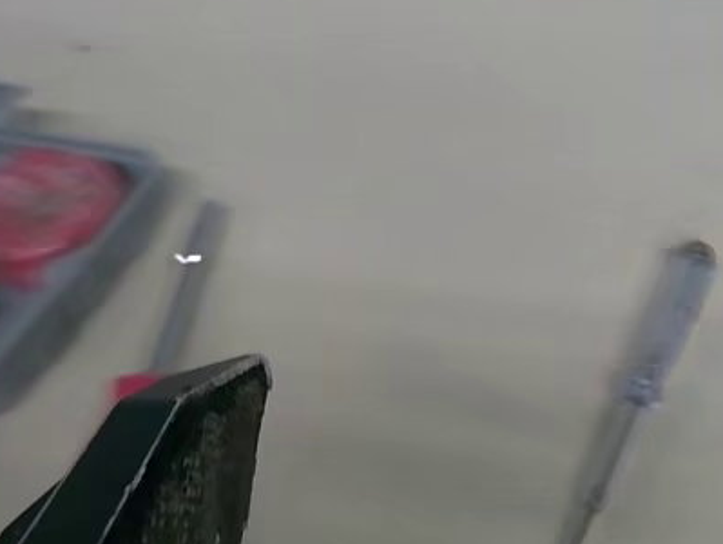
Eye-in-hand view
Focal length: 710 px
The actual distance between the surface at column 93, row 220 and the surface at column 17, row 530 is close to 8.4 inches.
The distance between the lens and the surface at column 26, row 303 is 9.7 inches.
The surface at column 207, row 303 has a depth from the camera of 9.9 inches.
